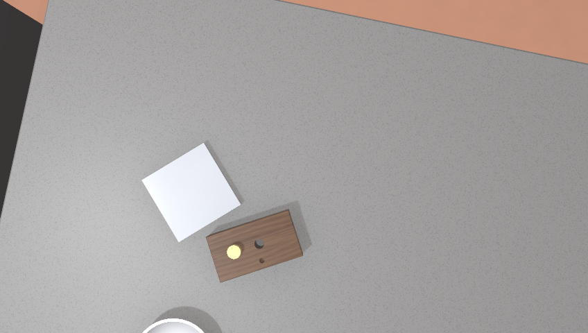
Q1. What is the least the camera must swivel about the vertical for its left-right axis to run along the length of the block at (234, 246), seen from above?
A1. 18°

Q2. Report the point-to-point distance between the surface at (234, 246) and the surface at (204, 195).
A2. 0.07 m

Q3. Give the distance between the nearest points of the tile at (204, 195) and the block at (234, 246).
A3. 0.01 m

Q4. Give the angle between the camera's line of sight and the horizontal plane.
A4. 89°

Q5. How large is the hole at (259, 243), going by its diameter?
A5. 0.01 m

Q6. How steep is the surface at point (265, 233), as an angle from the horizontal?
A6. 0°

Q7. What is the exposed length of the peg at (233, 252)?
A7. 0.01 m

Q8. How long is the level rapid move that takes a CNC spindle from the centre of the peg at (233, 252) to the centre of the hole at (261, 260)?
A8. 0.03 m

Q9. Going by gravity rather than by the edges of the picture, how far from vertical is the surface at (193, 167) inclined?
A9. 90°

